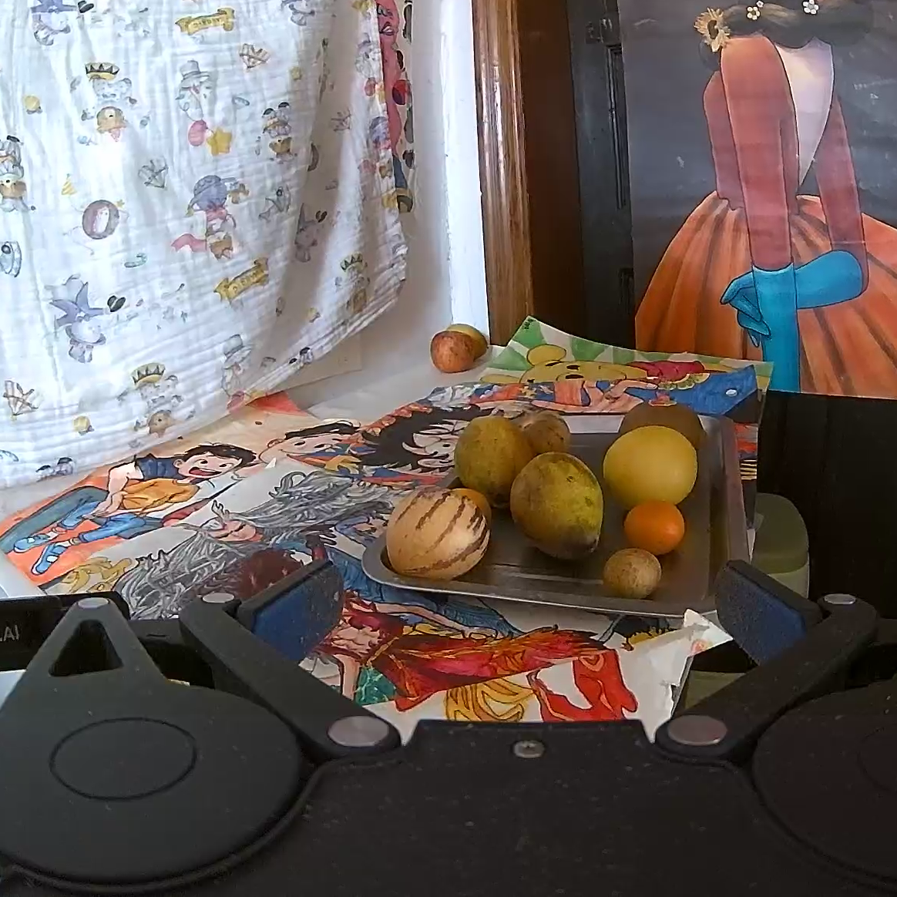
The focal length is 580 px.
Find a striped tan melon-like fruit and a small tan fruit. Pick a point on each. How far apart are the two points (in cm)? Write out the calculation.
Striped tan melon-like fruit: at (438, 533), depth ≈ 27.8 cm
Small tan fruit: at (633, 572), depth ≈ 26.0 cm
Gap in the image plane ≈ 9.4 cm
Depth gap = 27.8 - 26.0 = 1.8 cm
Straight-line distance = √(gap in the image plane² + depth gap²) = √(9.4² + 1.8²) = 9.6 cm
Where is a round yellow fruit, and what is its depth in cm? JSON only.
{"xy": [650, 466], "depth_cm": 33.7}
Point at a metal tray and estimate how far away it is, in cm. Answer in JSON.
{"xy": [716, 512], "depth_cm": 33.8}
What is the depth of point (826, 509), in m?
0.967
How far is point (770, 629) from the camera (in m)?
0.096
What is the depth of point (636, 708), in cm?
15.4
